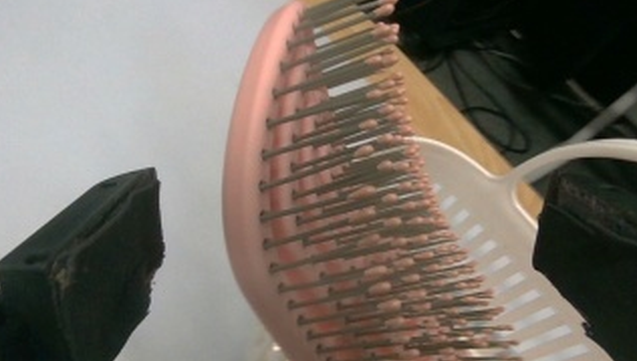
Find the distance between the white basket @ (523, 327) and the camera. (in inches) Answer: 7.3 in
what depth is the surface at (508, 5) at
(in inches) Answer: 69.1 in
please estimate depth for the surface at (57, 170)
(in inches) Answer: 8.6 in
The surface at (83, 261) vs the surface at (547, 91), which is nearer the lens? Answer: the surface at (83, 261)
Estimate the distance between the camera and the surface at (214, 295). (in inches) Answer: 8.4 in
Between the surface at (591, 105) and the surface at (41, 168), which is at greater depth? Answer: the surface at (591, 105)
Find the real distance, not the image one, between the white basket @ (523, 327) and the surface at (57, 170). (in inches) Answer: 9.0 in
how far the surface at (591, 105) from the surface at (214, 295)
(in inches) Answer: 73.0 in
